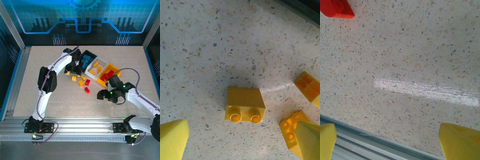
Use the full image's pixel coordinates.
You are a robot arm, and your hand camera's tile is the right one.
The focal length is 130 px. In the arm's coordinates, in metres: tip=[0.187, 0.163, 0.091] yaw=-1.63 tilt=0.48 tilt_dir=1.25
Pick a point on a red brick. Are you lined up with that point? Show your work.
Red brick: at (334, 8)
Going straight down, the gripper lands at: (417, 88)
Gap right in the image ≈ -0.091 m
Gap up in the image ≈ 0.093 m
Image right, in the arm's axes = (cos(yaw), sin(yaw)) = (cos(-1.63), sin(-1.63)) = (-0.059, -0.998)
Image up, in the arm's axes = (-sin(yaw), cos(yaw)) = (0.998, -0.059)
Move = gap right · image right + gap up · image up = -0.091 · (-0.059, -0.998) + 0.093 · (0.998, -0.059) = (0.098, 0.085) m
New position = tip + move = (0.187, 0.163) + (0.098, 0.085) = (0.285, 0.248) m
Length of the move = √(0.098² + 0.085²) = 0.130 m
Lined up (within 0.02 m)? 0.130 ≥ 0.02, so no
